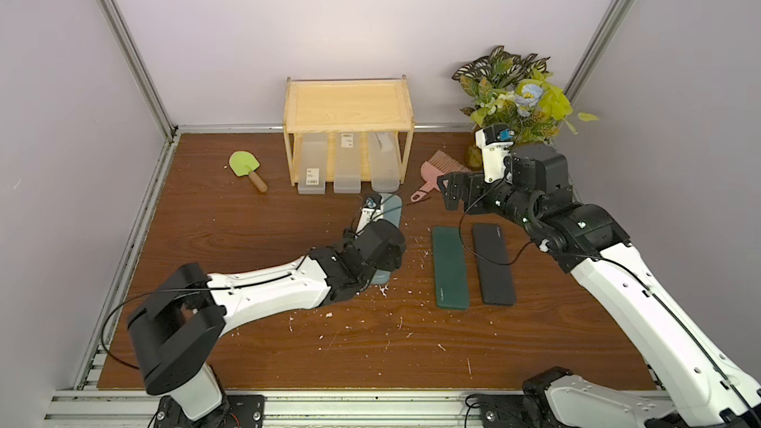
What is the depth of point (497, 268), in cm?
92.8
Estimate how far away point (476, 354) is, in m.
0.822
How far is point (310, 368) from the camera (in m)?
0.810
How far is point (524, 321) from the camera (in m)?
0.865
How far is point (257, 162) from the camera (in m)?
1.148
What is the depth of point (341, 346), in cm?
83.0
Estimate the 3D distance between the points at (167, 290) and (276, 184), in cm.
62.3
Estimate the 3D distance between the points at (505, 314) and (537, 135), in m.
0.404
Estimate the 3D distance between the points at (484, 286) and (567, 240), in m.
0.442
